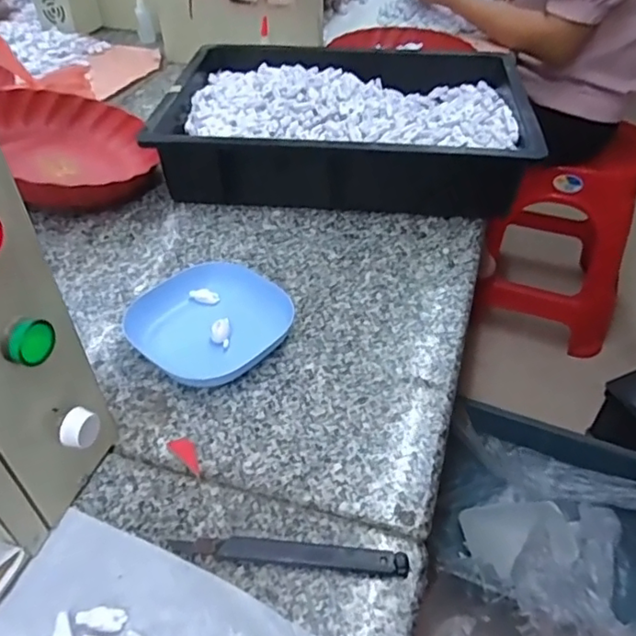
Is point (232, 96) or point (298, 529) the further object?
point (232, 96)

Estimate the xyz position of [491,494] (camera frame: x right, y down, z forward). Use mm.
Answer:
(373, 378, 1255)

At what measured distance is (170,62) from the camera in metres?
1.101

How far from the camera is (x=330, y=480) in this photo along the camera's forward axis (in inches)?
17.30

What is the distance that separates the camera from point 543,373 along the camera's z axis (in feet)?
5.661

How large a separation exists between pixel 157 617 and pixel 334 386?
8.80 inches

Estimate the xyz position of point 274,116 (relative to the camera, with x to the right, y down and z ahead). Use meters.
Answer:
(-0.055, -0.254, 0.736)

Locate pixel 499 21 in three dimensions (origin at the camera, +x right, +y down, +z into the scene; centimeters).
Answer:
(35.5, -58.0, 114.2)

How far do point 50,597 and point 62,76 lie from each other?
76.1 cm

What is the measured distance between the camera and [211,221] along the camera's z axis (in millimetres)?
698

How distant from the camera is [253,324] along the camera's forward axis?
55.2cm

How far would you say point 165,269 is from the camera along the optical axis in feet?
2.081

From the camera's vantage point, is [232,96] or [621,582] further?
[621,582]

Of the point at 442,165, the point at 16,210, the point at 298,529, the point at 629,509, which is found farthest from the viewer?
the point at 629,509

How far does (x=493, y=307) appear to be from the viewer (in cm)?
165.2

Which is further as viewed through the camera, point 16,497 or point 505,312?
point 505,312

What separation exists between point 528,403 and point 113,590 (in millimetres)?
1562

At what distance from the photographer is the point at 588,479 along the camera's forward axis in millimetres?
1140

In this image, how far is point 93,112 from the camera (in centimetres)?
82.5

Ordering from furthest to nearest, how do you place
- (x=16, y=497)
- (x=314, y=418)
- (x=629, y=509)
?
1. (x=629, y=509)
2. (x=314, y=418)
3. (x=16, y=497)

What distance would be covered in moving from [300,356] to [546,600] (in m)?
0.660

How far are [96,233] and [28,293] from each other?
37.8 cm

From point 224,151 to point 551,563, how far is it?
0.796 m
